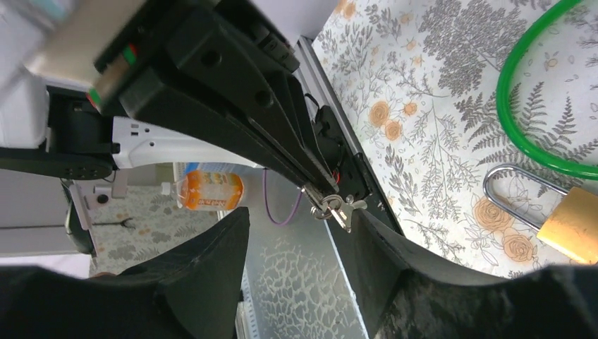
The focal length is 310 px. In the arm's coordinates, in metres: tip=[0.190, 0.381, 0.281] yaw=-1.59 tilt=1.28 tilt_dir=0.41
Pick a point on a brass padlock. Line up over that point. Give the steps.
Brass padlock: at (568, 231)
Where the gripper would land: (517, 219)
Gap right in the picture ≈ 0.039 m
Gap up in the picture ≈ -0.012 m
Picture right, in the arm's axes = (cos(yaw), sin(yaw)) = (cos(-1.59), sin(-1.59)) = (-0.019, -1.000)
Picture up, in the arm's axes = (-sin(yaw), cos(yaw)) = (1.000, -0.019)
Move = gap right * picture right + gap up * picture up = 0.039 * (-0.019, -1.000) + (-0.012) * (1.000, -0.019) = (-0.013, -0.039) m
Target = tip + move = (0.190, 0.381) + (-0.013, -0.039) = (0.177, 0.342) m
Distance to move = sqrt((-0.013)^2 + (-0.039)^2) = 0.041 m
Lined up already (within 0.02 m)? 0.041 >= 0.02, so no
